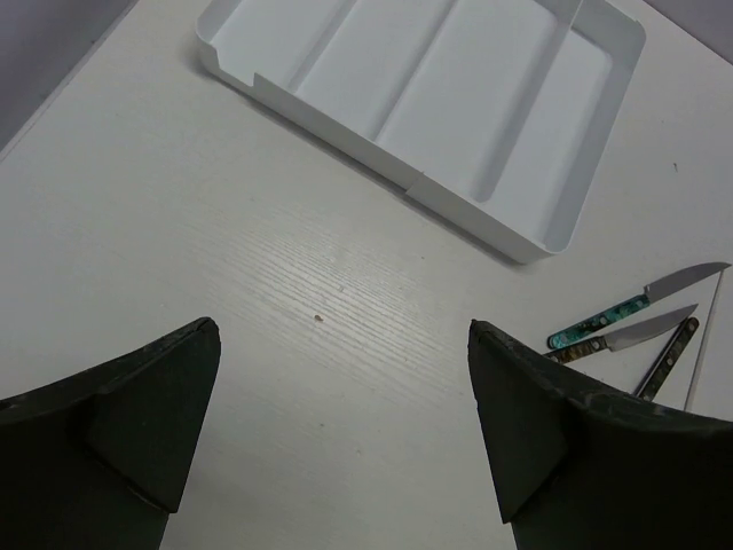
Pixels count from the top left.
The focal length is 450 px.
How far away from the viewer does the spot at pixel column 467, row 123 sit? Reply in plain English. It's roughly 40.9 cm from the lens.
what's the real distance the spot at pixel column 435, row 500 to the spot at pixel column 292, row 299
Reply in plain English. Roughly 18.9 cm.
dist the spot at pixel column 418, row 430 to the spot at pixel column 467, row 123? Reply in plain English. ~27.2 cm
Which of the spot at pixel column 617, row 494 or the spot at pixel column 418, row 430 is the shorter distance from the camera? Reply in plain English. The spot at pixel column 617, row 494 sits closer.
